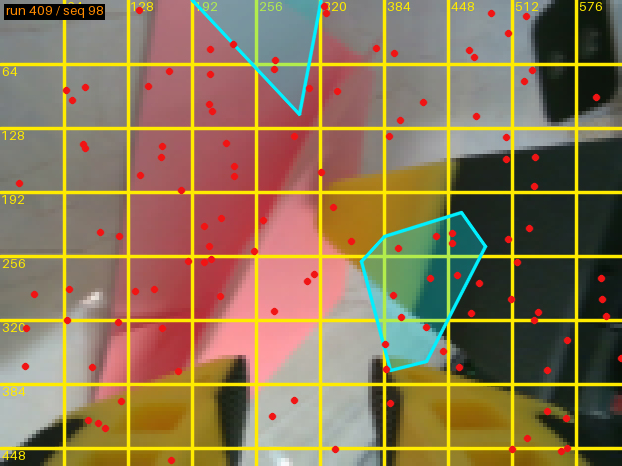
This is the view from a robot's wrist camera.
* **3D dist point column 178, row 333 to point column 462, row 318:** 9.0 centimeters.
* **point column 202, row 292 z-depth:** 13.0 centimeters.
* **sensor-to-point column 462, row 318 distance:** 8.3 centimeters.
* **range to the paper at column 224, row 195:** 12.5 centimeters.
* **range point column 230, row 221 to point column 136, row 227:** 3.2 centimeters.
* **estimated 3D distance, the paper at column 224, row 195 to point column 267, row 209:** 2.1 centimeters.
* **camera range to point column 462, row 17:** 20.6 centimeters.
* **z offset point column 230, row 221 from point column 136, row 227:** 2.4 centimeters.
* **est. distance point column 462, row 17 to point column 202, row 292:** 19.9 centimeters.
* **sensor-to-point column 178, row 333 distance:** 12.7 centimeters.
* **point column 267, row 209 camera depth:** 14.1 centimeters.
